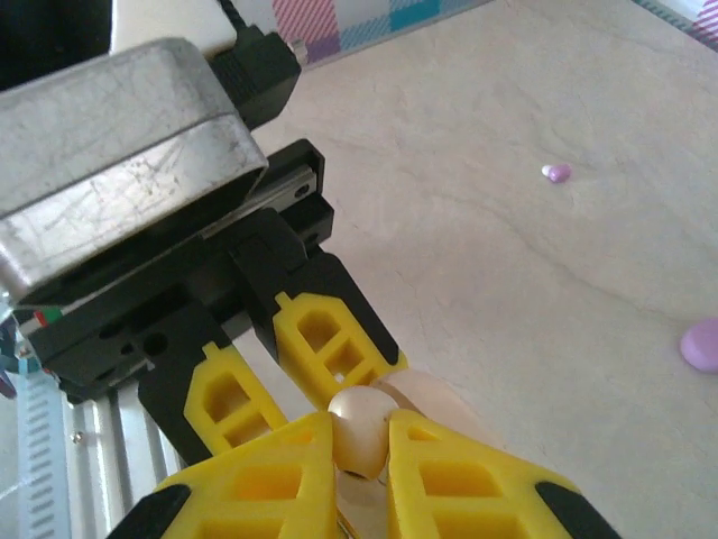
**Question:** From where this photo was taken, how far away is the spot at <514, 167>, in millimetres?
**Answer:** 468mm.

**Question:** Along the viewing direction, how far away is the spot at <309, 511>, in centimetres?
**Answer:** 5.7cm.

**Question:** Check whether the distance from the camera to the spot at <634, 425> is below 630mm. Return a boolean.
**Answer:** True

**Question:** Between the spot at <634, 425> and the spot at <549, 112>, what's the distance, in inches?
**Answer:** 13.6in.

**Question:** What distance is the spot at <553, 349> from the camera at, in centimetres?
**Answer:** 36.4cm.

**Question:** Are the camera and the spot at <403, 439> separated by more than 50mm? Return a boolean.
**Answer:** True

